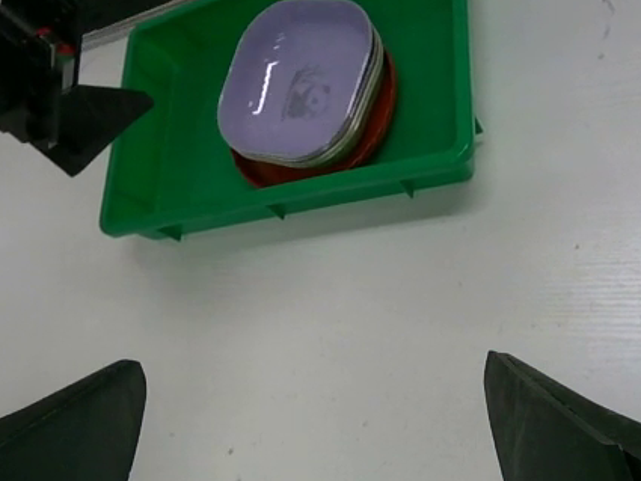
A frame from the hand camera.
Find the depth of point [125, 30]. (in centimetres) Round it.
Depth: 79 cm.
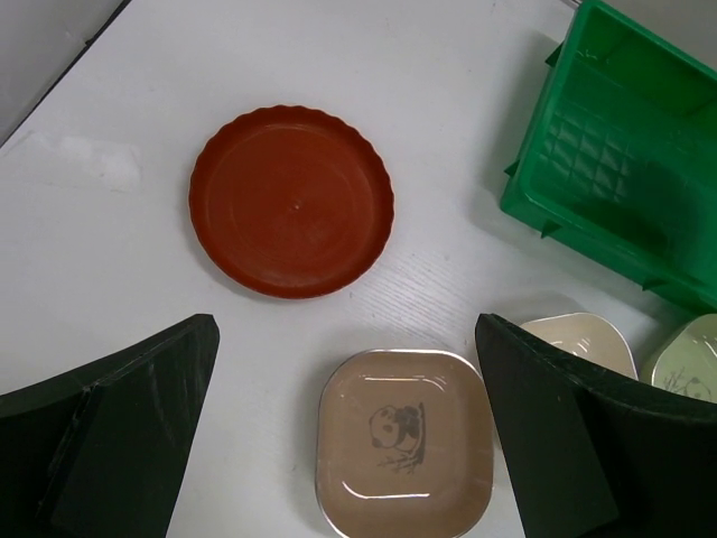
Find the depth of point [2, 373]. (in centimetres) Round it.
Depth: 32 cm.
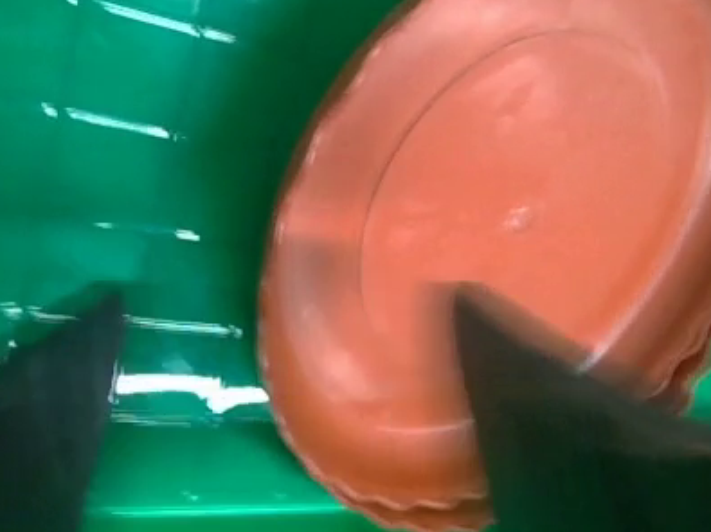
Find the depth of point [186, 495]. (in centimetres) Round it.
Depth: 20 cm.
